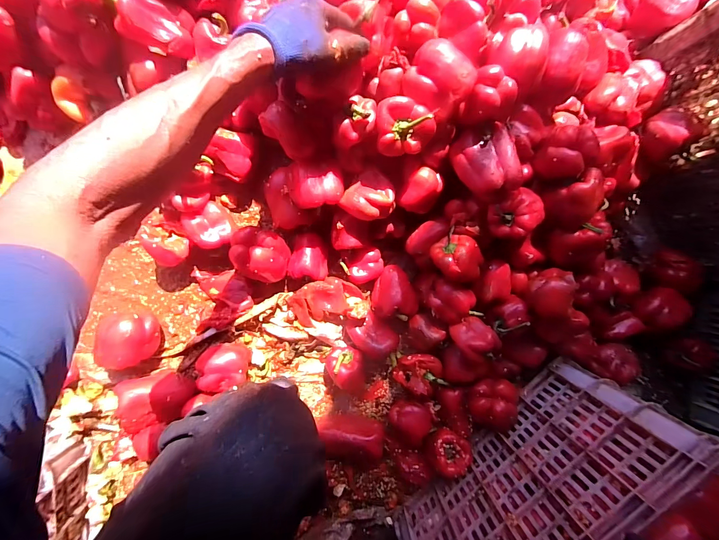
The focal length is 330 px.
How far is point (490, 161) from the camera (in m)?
0.469
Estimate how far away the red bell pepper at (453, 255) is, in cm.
55.7
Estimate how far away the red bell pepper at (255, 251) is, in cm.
58.4
